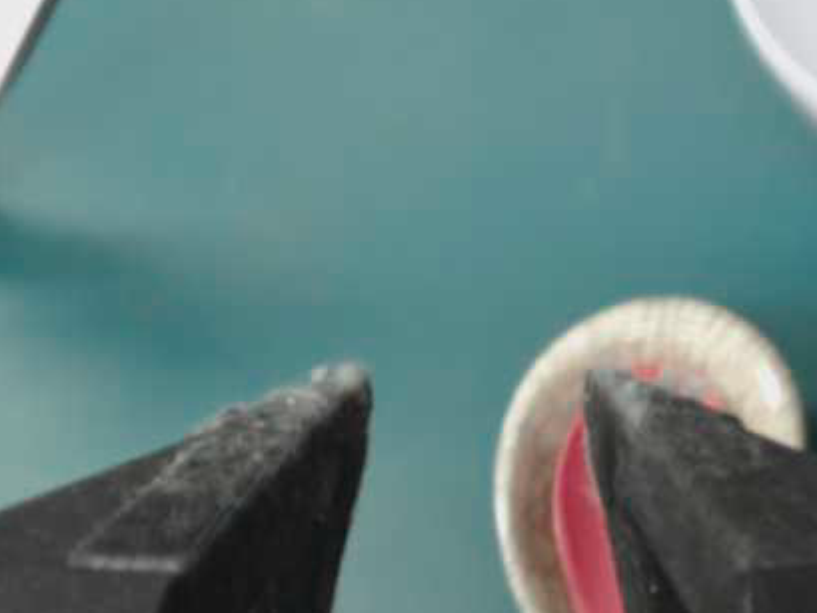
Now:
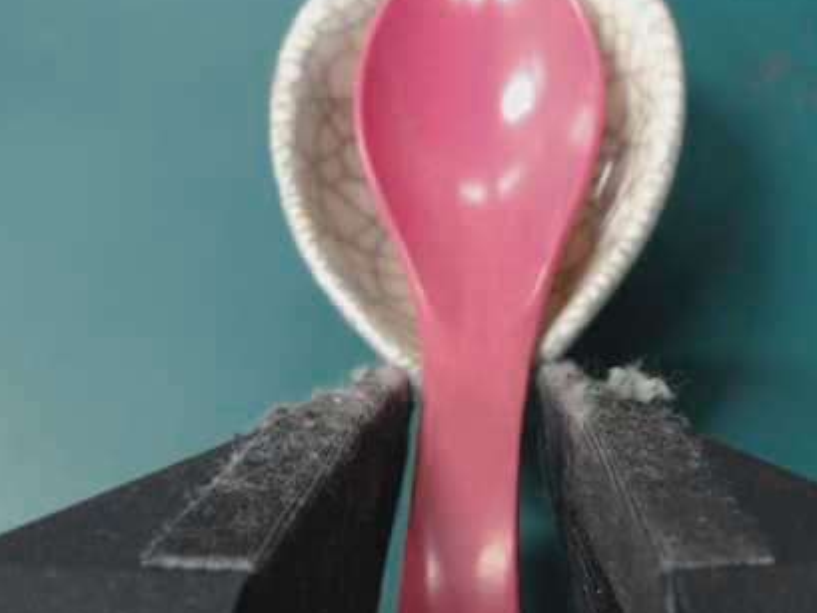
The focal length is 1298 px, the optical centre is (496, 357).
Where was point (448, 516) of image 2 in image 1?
out of view
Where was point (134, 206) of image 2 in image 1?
[401, 517]
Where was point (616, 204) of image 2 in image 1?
hidden
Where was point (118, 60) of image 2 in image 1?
[391, 392]
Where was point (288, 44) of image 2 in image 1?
[508, 418]
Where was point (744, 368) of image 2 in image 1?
out of view
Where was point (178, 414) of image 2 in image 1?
out of view
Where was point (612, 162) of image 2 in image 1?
hidden
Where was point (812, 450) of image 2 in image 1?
out of view
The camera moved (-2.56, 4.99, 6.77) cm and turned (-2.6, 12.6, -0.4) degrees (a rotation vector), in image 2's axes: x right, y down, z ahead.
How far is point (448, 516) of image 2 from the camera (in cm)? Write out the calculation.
In image 1: out of view, so can't triangulate
Depth ≈ 16.9 cm
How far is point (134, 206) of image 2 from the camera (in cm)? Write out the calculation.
In image 1: (401, 517)
Lens distortion: small
With the camera's turn undone = (401, 517) rotated by (2.6, -12.6, 0.4) degrees = (105, 461)
Shift in y = 461 - 206 = 255 px
Pixels from centre = 461 - 357 = 104 px
Depth = (focal length * move down - pixels from centre * move ahead) / shift = (1298 * 4.99 - 104 * 6.77) / 255 = (6477.02 - 704.08) / 255 = 5772.94 / 255 = 22.6 cm
